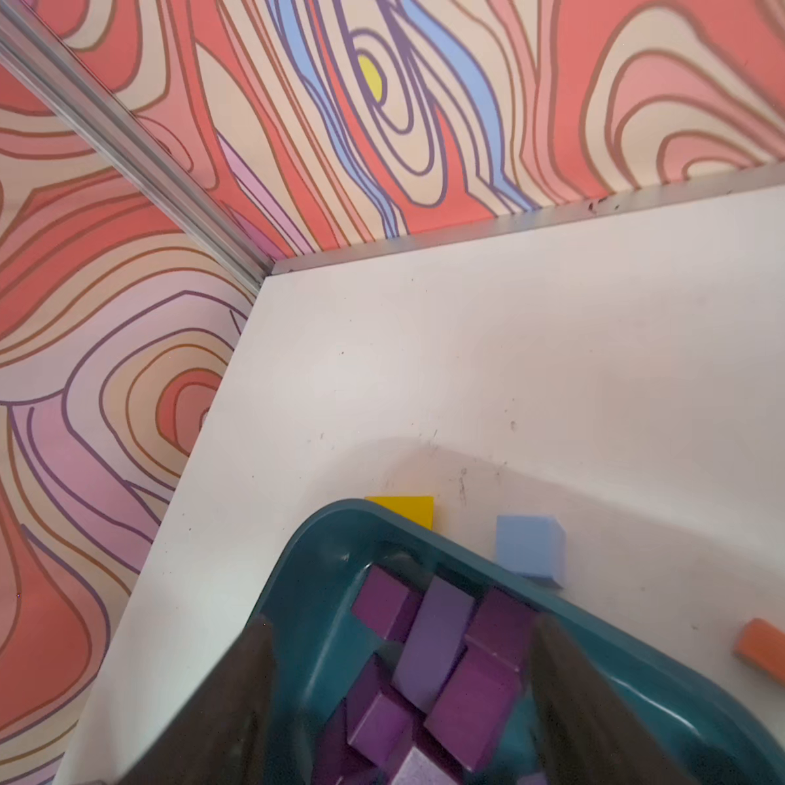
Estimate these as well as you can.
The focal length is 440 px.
**Sweeping your gaze down the frame from its upper edge, which would you notice first, the purple cuboid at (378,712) or the blue cube at (531,535)?
1) the blue cube
2) the purple cuboid**
1) the blue cube

**Which direction, left or right as seen in the image, should the purple cuboid be nudged to get it farther from the blue cube at (531,535)?
1) right
2) left**
2) left

**To approach the blue cube at (531,535) from its side facing away from the gripper, should you come in from the right or left, in the camera's view?
1) left
2) right**
2) right

